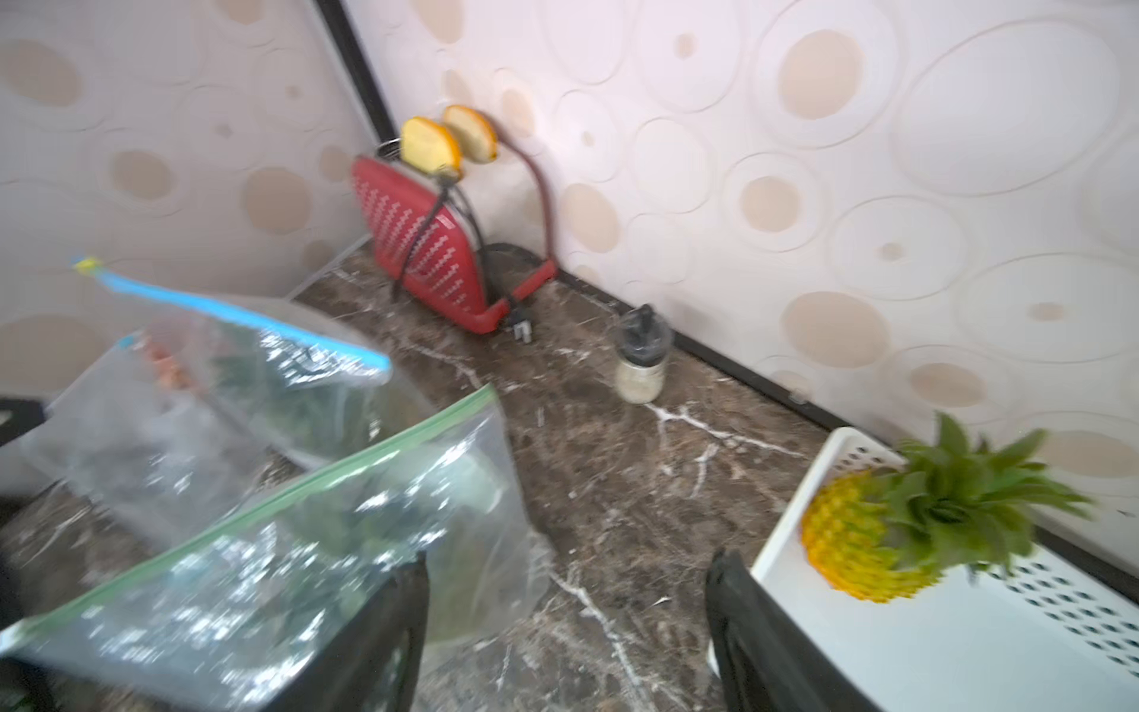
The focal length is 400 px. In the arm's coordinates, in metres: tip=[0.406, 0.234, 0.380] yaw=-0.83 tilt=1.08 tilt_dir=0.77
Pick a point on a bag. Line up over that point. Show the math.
Bag: at (207, 626)
Where the gripper would land: (591, 637)
Gap right in the picture: about -0.203 m
Gap up in the picture: about -0.004 m
Picture right, in the arm's axes = (cos(yaw), sin(yaw)) = (cos(-0.83), sin(-0.83)) = (0.675, -0.738)
Picture up, in the arm's axes = (-sin(yaw), cos(yaw)) = (0.738, 0.675)
Move = gap right * picture right + gap up * picture up = -0.203 * (0.675, -0.738) + (-0.004) * (0.738, 0.675) = (-0.140, 0.147) m
Target = tip + move = (0.406, 0.234) + (-0.140, 0.147) = (0.266, 0.381) m
Length of the move = sqrt((-0.140)^2 + 0.147^2) = 0.203 m
Lined up to begin with (within 0.02 m)? 0.203 >= 0.02, so no
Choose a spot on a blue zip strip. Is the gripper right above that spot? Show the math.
Blue zip strip: at (196, 302)
Where the gripper would land: (591, 637)
Gap right in the picture: about -0.251 m
Gap up in the picture: about 0.161 m
Picture right, in the arm's axes = (cos(yaw), sin(yaw)) = (cos(-0.83), sin(-0.83)) = (0.675, -0.738)
Picture up, in the arm's axes = (-sin(yaw), cos(yaw)) = (0.738, 0.675)
Move = gap right * picture right + gap up * picture up = -0.251 * (0.675, -0.738) + 0.161 * (0.738, 0.675) = (-0.051, 0.294) m
Target = tip + move = (0.406, 0.234) + (-0.051, 0.294) = (0.355, 0.528) m
Length of the move = sqrt((-0.051)^2 + 0.294^2) = 0.298 m
Lined up (within 0.02 m)? 0.298 >= 0.02, so no
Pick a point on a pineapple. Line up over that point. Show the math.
Pineapple: at (891, 525)
Where the gripper would land: (591, 637)
Gap right in the picture: about 0.232 m
Gap up in the picture: about 0.063 m
Picture right, in the arm's axes = (cos(yaw), sin(yaw)) = (cos(-0.83), sin(-0.83)) = (0.675, -0.738)
Picture up, in the arm's axes = (-sin(yaw), cos(yaw)) = (0.738, 0.675)
Move = gap right * picture right + gap up * picture up = 0.232 * (0.675, -0.738) + 0.063 * (0.738, 0.675) = (0.203, -0.129) m
Target = tip + move = (0.406, 0.234) + (0.203, -0.129) = (0.609, 0.105) m
Length of the move = sqrt(0.203^2 + (-0.129)^2) = 0.241 m
Lined up to begin with (within 0.02 m)? 0.241 >= 0.02, so no
